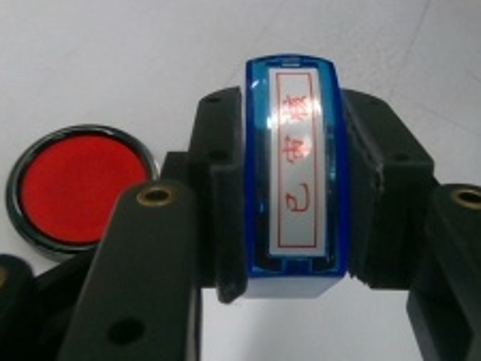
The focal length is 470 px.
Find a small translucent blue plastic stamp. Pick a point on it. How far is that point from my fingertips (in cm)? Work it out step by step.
Where the fingertips would meet: at (277, 153), depth ≈ 10.8 cm
Small translucent blue plastic stamp: at (296, 146), depth ≈ 10.0 cm
Ahead = object depth - fingertip depth = 10.0 - 10.8 = -0.8 cm
Right of the fingertips ≈ 0.4 cm
Down from the fingertips ≈ -0.1 cm
Distance = √(ahead² + right² + down²) = √((-0.8)² + 0.4² + (-0.1)²) = 0.9 cm
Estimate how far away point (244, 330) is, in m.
0.207
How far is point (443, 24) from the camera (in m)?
0.339
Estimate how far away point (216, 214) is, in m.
0.088
